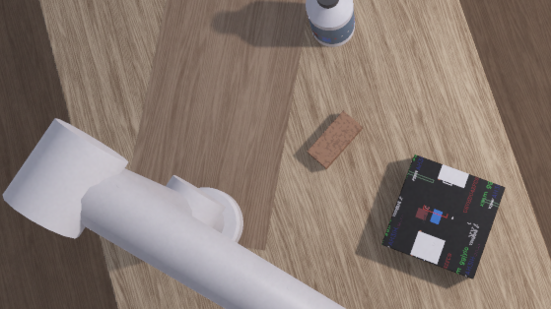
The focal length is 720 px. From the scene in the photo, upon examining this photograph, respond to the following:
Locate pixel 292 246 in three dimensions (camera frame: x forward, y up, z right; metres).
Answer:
(1.008, -0.129, 0.024)

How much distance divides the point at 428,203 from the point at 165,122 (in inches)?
15.48

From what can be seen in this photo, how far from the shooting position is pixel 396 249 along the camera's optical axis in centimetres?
95.0

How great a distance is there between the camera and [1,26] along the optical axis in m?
2.03

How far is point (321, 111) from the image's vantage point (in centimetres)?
102.7

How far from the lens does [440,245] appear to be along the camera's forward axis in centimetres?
94.4

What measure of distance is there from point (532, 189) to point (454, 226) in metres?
0.94

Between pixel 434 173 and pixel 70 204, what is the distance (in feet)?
1.65

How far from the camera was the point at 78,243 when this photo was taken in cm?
192.0

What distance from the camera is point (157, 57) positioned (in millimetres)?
1069

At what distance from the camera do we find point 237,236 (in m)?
0.99

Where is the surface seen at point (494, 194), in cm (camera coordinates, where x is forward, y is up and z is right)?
(94.2, -5.4, 29.2)

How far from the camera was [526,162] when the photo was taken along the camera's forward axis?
5.882 feet

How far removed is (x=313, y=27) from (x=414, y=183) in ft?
0.83
